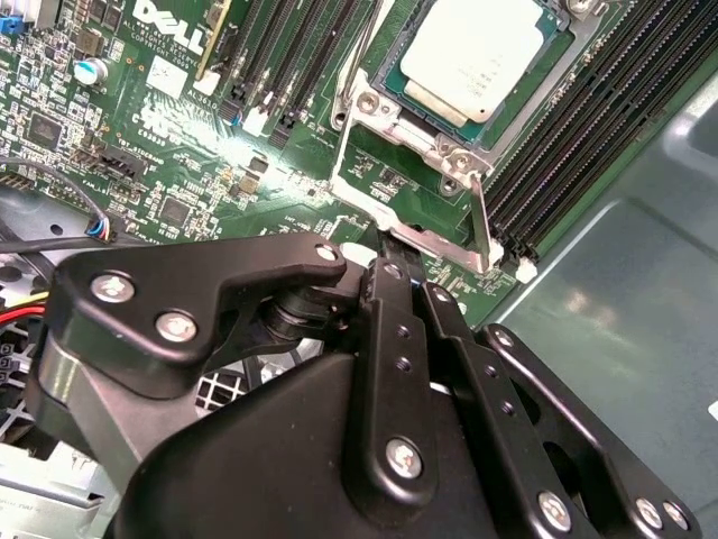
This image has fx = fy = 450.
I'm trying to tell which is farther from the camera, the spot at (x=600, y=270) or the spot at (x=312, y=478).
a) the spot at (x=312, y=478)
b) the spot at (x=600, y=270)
b)
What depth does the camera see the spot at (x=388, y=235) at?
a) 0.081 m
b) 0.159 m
b)
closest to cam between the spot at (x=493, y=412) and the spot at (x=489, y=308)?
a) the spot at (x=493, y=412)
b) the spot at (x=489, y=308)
a)
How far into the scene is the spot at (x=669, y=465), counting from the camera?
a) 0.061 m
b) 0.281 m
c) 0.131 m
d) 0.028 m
c)
